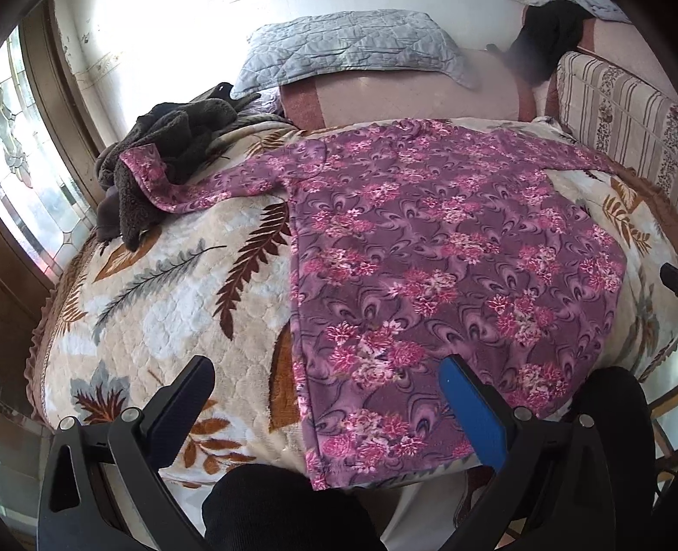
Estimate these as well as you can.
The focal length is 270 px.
depth from camera for the point at column 226, row 255
Answer: Approx. 29.8 cm.
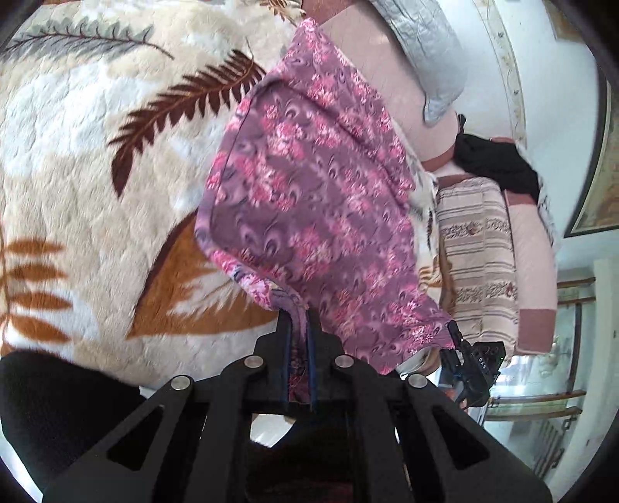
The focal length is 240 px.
depth from camera for the point at column 460, row 154
Answer: Approx. 74.1 cm.
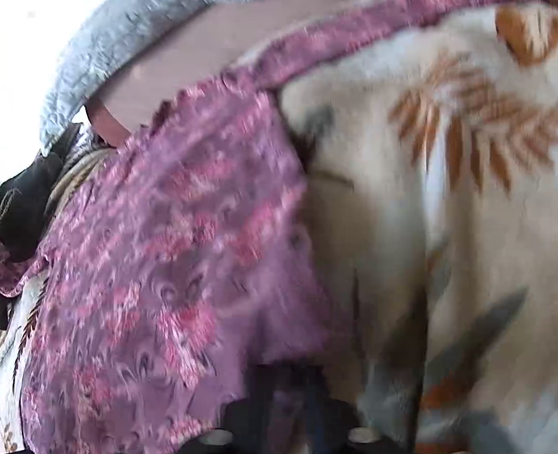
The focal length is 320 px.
depth from camera for the point at column 59, row 222
Answer: Approx. 58.5 cm.
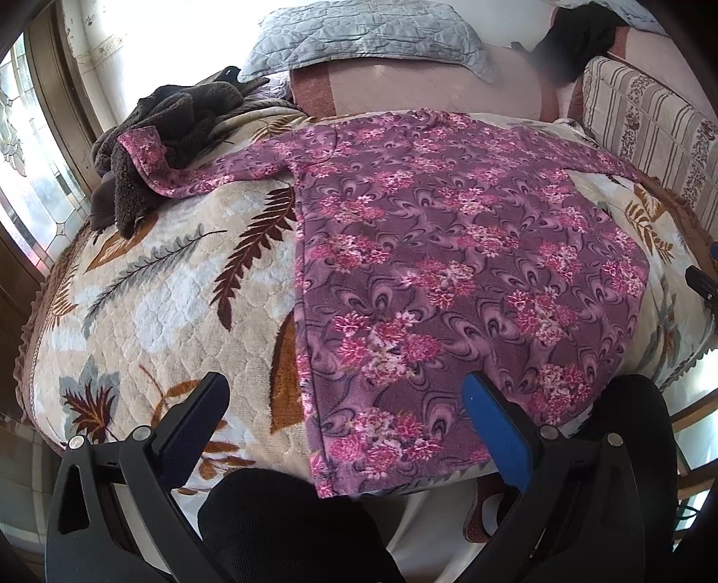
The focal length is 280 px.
depth from camera for the point at column 202, row 242
Answer: Approx. 28.2 cm.
